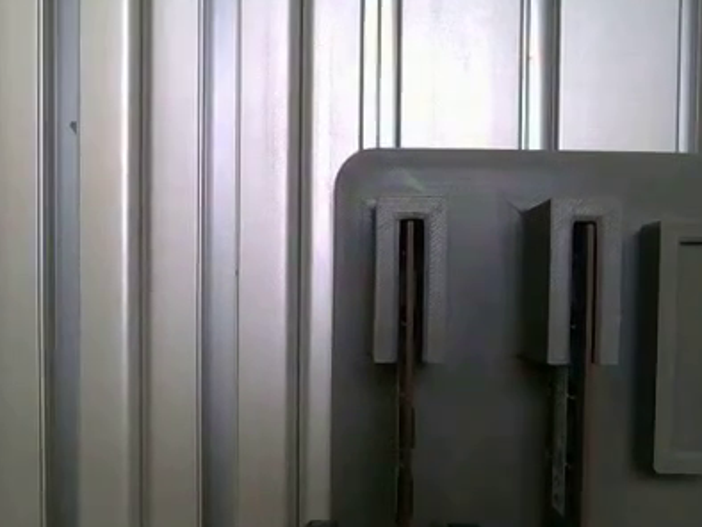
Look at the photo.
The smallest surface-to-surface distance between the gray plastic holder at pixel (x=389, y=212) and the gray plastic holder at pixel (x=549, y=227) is 1.9 cm.
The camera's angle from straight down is 4°.
